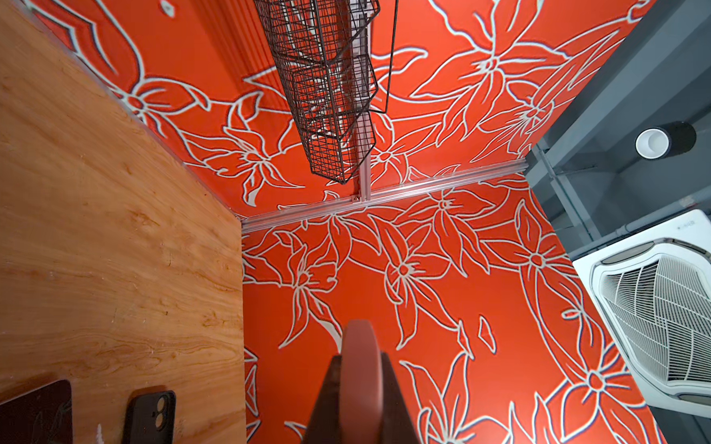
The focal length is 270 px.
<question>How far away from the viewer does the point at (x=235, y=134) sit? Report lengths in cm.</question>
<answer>55.7 cm from the camera.</answer>
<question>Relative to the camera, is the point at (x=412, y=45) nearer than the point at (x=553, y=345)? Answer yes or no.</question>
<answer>yes</answer>
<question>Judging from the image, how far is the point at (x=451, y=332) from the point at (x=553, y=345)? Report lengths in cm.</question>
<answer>Roughly 25.5 cm in a straight line.</answer>
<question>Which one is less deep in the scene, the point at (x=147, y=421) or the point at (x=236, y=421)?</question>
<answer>Should be the point at (x=147, y=421).</answer>
